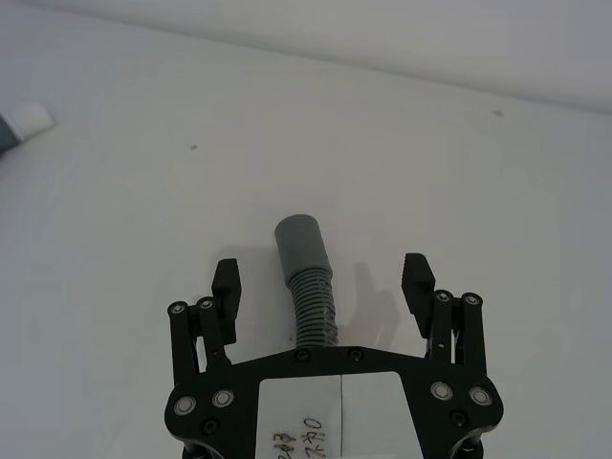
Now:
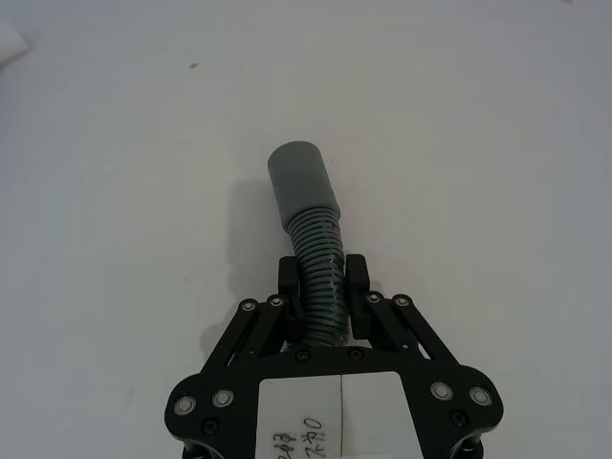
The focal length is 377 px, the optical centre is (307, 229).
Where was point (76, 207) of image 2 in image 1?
[86, 267]
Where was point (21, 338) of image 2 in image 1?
[25, 380]
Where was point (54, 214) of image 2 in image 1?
[66, 272]
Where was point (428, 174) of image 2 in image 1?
[383, 255]
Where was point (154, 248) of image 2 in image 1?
[151, 305]
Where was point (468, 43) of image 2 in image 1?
[418, 152]
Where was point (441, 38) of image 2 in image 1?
[398, 147]
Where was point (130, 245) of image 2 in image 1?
[131, 302]
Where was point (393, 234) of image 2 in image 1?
[352, 303]
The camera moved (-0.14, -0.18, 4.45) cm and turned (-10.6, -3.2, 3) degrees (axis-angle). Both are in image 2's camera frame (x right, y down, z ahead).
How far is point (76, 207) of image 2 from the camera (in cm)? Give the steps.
In image 1: (86, 267)
Lens distortion: small
Without the rotation = (86, 267) rotated by (10.6, 3.2, -3) degrees = (115, 208)
Disparity in x = 115 - 76 = 39 px
Pixels from centre = 115 - 307 = -192 px
Depth = (focal length * move right - pixels from centre * move ahead) / disparity = (377 * (-0.14) - (-192) * 4.45) / 39 = (-52.78 - (-854.4)) / 39 = 801.62 / 39 = 20.6 cm
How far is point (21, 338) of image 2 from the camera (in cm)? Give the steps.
In image 1: (25, 380)
Lens distortion: small
Without the rotation = (25, 380) rotated by (10.6, 3.2, -3) degrees = (76, 312)
Disparity in x = 76 - 21 = 55 px
Pixels from centre = 76 - 307 = -231 px
Depth = (focal length * move right - pixels from centre * move ahead) / disparity = (377 * (-0.14) - (-231) * 4.45) / 55 = (-52.78 - (-1027.95)) / 55 = 975.17 / 55 = 17.7 cm
